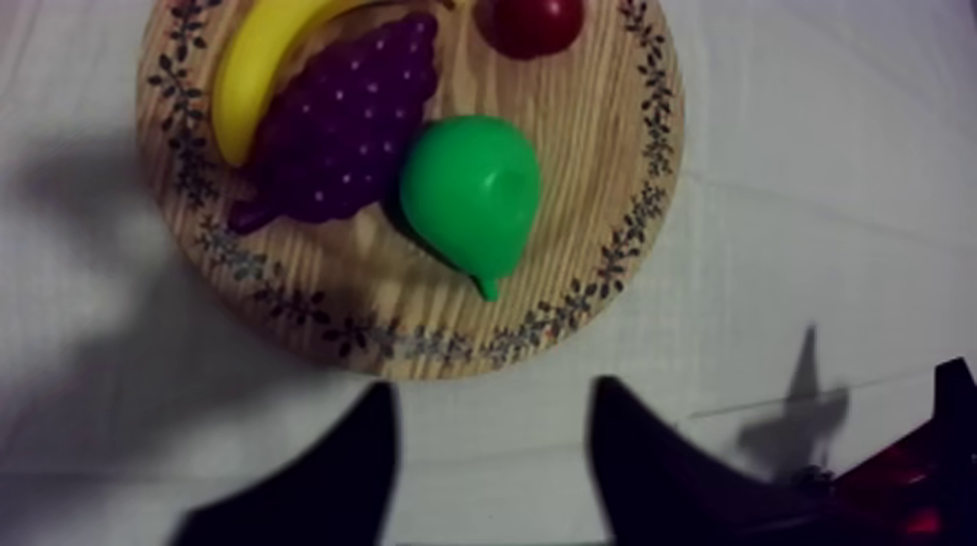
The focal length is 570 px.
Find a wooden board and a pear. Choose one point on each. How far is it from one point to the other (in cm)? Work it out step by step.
Wooden board: at (599, 151), depth ≈ 33.9 cm
Pear: at (470, 193), depth ≈ 25.2 cm
Offset in the image plane ≈ 8.7 cm
Depth offset = 33.9 − 25.2 = 8.7 cm
Total distance = √(offset in the image plane² + depth offset²) = √(8.7² + 8.7²) = 12.3 cm
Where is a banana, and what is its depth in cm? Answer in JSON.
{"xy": [255, 67], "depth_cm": 22.9}
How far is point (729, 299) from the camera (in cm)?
40.1
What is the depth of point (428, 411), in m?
0.315
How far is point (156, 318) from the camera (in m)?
0.254
